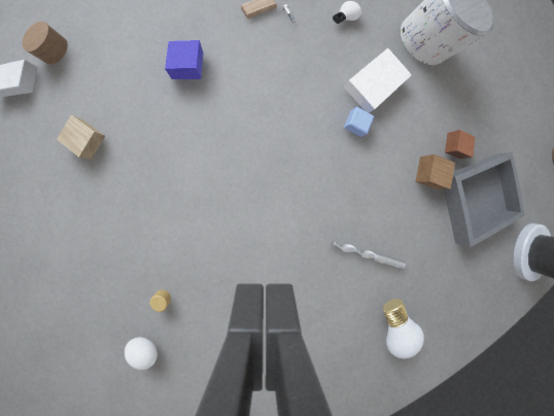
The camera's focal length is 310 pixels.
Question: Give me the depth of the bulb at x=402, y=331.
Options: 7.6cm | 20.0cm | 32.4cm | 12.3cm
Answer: 32.4cm

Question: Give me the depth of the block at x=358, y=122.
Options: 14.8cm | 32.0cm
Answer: 32.0cm

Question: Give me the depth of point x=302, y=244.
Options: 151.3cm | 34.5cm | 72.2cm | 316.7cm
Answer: 34.5cm

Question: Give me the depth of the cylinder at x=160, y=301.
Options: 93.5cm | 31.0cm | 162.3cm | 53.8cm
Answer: 31.0cm

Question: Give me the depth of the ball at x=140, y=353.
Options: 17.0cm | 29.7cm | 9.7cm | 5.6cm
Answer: 29.7cm

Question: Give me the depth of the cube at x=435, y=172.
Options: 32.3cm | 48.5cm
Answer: 32.3cm

